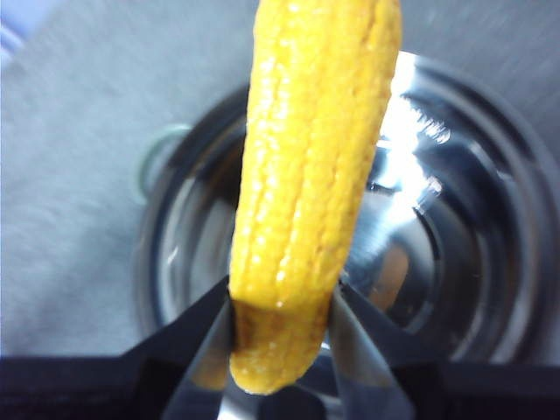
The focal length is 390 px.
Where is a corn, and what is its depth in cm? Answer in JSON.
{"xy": [311, 175], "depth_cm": 9.6}
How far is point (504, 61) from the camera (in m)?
0.346
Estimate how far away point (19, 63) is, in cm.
57.8
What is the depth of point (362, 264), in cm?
29.6
